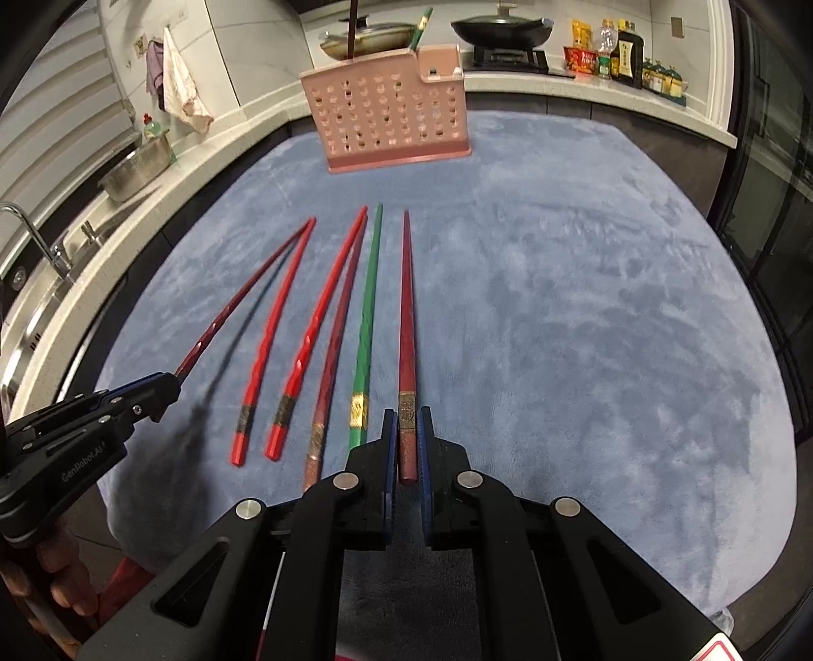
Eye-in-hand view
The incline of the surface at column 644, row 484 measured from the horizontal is 0°.
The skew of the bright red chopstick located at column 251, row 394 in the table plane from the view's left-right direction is 74°.
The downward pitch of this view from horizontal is 52°.
